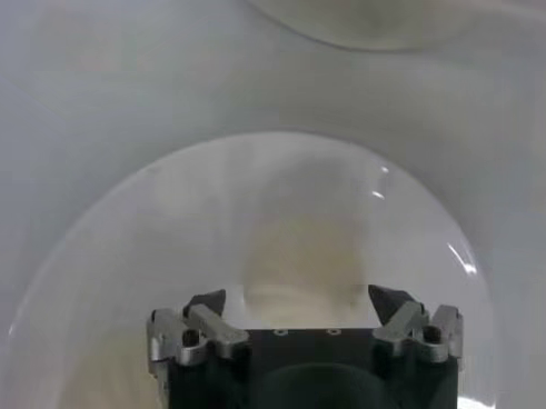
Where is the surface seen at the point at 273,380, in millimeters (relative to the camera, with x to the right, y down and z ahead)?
(0, 63, 131)

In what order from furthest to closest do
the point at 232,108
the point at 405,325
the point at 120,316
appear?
1. the point at 232,108
2. the point at 120,316
3. the point at 405,325

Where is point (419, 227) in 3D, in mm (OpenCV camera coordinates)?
(105, 16, 259)

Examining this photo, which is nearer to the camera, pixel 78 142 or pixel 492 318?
pixel 78 142

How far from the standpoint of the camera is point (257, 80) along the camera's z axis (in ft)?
0.849

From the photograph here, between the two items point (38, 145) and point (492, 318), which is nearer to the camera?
point (38, 145)

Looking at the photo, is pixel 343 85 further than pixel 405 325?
Yes

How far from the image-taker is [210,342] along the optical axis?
15.3 centimetres

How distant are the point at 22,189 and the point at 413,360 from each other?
0.764 ft

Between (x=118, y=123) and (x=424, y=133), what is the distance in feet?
0.733

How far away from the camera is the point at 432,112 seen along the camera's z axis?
289 millimetres

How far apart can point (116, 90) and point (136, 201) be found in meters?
0.076

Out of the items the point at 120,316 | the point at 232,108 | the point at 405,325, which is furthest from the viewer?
the point at 232,108

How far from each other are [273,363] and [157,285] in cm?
11.6

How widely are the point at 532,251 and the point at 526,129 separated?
10.5cm

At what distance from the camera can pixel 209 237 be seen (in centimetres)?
23.9

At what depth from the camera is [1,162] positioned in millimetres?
223

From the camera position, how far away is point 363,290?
264 mm

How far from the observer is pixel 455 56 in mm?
295

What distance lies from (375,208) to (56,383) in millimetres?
223

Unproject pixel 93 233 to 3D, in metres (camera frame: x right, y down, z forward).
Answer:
(-0.101, 0.017, 0.210)

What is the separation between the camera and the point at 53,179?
0.229 meters

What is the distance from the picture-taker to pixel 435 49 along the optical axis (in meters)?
0.291
